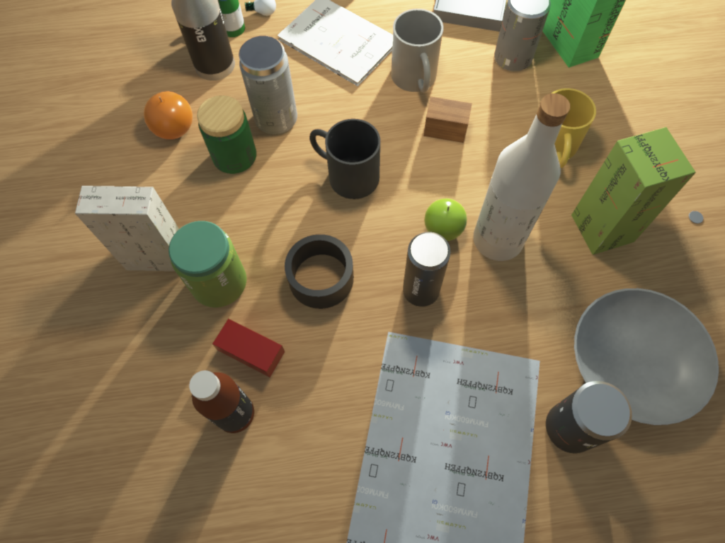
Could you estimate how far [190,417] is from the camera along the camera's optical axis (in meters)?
0.794

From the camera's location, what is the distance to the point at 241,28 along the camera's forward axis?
1.058 metres

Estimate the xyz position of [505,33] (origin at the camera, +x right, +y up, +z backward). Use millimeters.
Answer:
(230, 382, -964)

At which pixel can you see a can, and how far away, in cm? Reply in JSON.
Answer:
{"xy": [589, 418], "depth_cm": 66.7}

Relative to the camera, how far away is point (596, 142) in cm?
96.4

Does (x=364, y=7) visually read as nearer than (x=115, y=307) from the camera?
No

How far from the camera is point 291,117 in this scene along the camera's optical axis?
95.7 centimetres

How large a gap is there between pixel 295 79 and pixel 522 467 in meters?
0.708

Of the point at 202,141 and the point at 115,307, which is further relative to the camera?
the point at 202,141

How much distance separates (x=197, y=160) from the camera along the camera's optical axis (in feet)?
3.148

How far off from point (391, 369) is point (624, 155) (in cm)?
40.2

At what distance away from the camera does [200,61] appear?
3.231 ft

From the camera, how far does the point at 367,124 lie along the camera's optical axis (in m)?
0.868

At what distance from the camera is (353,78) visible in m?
1.010

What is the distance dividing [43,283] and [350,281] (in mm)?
450

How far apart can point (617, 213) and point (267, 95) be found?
51.8cm

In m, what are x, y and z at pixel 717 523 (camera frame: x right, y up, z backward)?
(0.434, -0.308, -0.734)

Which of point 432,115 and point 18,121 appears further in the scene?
point 18,121
